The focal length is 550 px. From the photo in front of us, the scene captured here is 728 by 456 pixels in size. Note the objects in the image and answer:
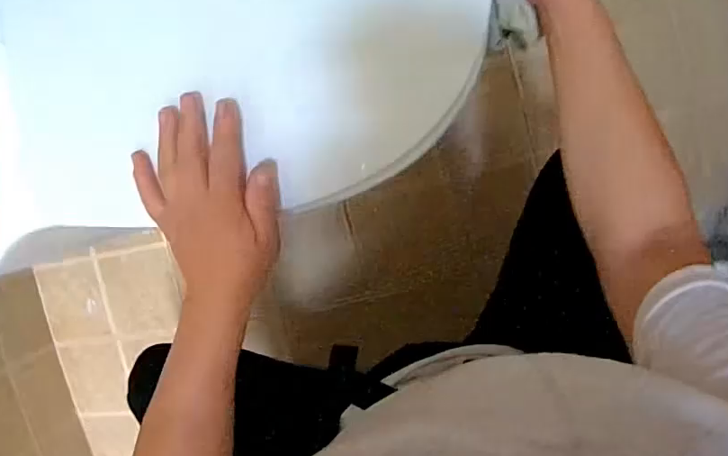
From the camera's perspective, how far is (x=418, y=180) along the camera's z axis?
82.2 centimetres

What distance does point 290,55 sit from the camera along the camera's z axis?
39.7 cm

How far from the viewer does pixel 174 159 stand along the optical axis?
388mm

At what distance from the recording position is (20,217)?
1.531ft

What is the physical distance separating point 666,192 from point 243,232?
0.30m

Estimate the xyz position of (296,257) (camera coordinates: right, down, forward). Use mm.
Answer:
(-106, 47, 865)

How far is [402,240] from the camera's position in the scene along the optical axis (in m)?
0.84

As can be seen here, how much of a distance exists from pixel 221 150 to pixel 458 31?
198mm

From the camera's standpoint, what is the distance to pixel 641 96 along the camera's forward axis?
1.179 ft

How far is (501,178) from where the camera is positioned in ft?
2.68

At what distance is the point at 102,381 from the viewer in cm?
91.3

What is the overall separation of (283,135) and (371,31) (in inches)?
4.08

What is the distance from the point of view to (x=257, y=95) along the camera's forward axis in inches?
15.93

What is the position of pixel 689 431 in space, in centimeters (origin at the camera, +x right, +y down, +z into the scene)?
(15.5, 10.3, 21.7)

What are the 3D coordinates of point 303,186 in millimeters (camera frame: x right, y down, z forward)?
(-47, -32, 421)
